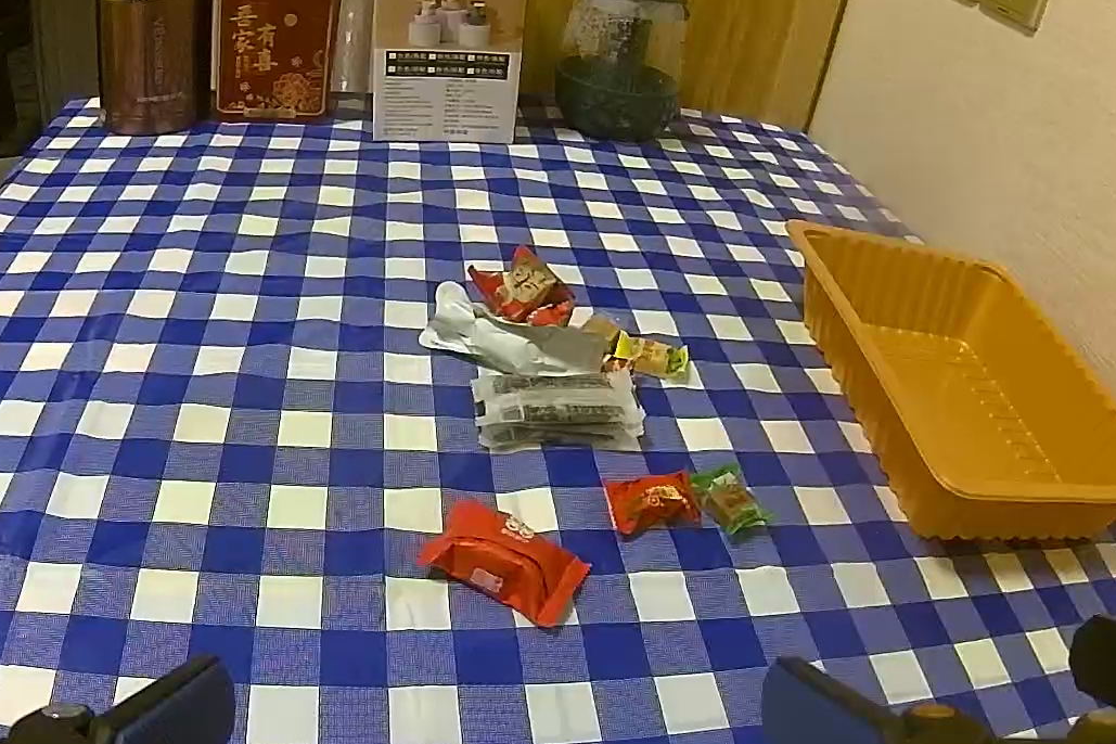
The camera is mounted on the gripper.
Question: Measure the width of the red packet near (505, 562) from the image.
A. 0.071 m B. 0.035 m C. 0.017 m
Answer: B. 0.035 m

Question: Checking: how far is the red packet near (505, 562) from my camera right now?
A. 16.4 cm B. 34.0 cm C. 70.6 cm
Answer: B. 34.0 cm

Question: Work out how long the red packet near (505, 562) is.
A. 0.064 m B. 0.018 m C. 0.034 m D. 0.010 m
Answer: A. 0.064 m

